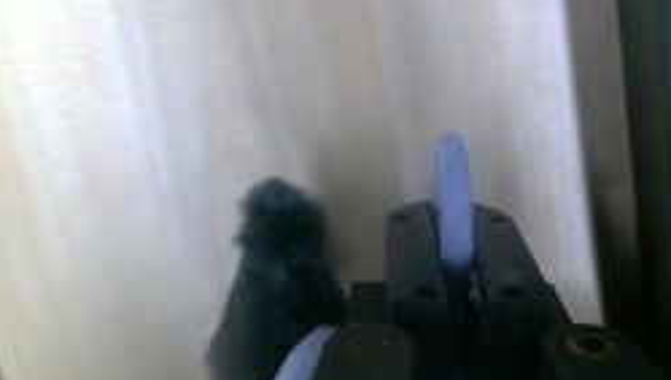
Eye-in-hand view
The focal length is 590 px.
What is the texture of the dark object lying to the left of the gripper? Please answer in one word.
Fuzzy

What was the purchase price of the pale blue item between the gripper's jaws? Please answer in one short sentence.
The price of the pale blue item cannot be determined from the photo.

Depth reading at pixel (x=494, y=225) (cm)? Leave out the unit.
9.5

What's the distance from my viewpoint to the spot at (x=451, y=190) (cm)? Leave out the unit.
9.0

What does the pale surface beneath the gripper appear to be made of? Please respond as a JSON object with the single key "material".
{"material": "wood"}

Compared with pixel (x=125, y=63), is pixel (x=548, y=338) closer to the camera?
Yes.

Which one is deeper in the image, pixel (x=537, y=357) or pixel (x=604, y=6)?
pixel (x=604, y=6)

